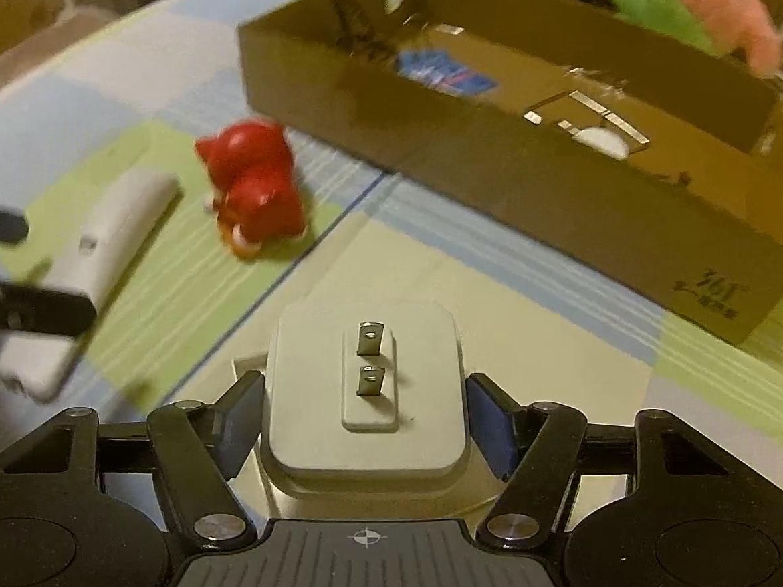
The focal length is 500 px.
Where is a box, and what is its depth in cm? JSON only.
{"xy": [695, 220], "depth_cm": 18.0}
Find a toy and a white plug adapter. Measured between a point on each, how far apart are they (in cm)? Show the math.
Toy: pixel (257, 206), depth ≈ 22.6 cm
White plug adapter: pixel (365, 384), depth ≈ 11.7 cm
Gap in the image plane ≈ 7.4 cm
Depth gap = 22.6 − 11.7 = 10.9 cm
Straight-line distance = √(gap in the image plane² + depth gap²) = √(7.4² + 10.9²) = 13.2 cm
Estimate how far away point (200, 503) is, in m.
0.061
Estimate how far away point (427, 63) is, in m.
0.306
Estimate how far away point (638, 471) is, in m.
0.065
